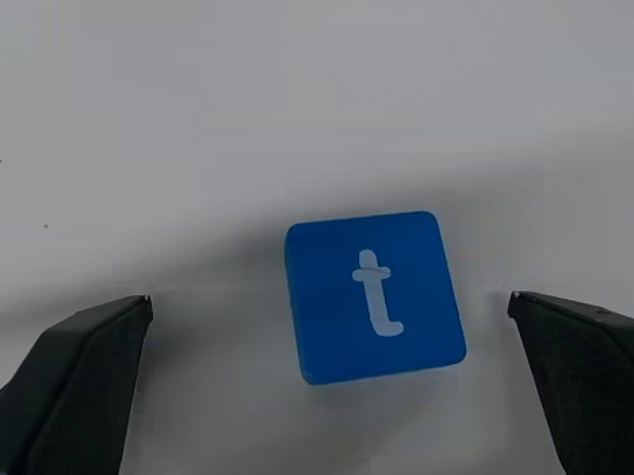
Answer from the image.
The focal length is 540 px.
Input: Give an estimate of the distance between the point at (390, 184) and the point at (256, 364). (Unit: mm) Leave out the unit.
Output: 56
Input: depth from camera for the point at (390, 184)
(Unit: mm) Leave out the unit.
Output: 137
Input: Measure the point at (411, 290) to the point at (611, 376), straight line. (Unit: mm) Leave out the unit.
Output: 47
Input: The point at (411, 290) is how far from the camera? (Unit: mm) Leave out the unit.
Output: 117
